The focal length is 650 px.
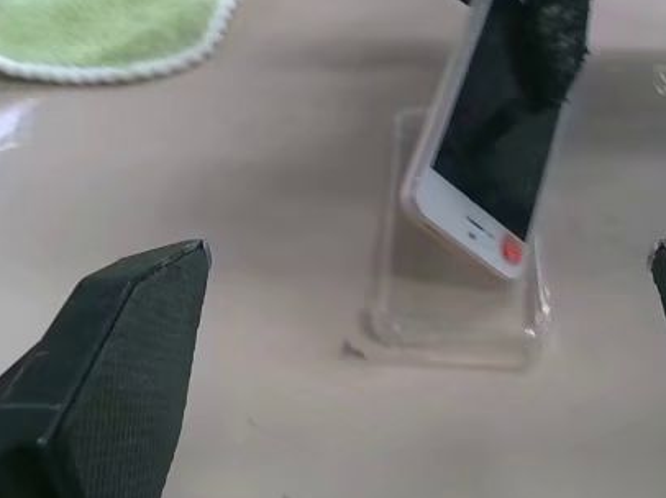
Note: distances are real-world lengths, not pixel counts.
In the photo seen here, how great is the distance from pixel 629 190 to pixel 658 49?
105mm

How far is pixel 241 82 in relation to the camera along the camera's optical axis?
311 mm

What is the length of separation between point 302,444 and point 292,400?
0.015 meters

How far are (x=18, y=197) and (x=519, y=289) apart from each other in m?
0.199

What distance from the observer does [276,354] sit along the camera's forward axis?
8.07 inches

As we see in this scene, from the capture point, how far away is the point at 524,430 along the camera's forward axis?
180 mm

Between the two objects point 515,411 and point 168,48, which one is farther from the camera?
point 168,48

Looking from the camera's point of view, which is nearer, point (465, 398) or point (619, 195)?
point (465, 398)

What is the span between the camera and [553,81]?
0.736 ft

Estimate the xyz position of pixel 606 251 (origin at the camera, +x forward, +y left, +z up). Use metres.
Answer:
(0.221, -0.095, -0.001)

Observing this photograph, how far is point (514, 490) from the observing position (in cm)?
16.9

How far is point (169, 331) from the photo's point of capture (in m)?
0.086

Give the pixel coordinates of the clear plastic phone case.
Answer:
(450,323)

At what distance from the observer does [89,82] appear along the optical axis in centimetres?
32.1

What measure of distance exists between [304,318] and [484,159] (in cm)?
7.9

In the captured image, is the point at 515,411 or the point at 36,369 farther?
the point at 515,411

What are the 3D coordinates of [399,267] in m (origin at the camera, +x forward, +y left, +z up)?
(0.225, -0.023, -0.006)

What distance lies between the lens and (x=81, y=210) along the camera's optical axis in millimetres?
259
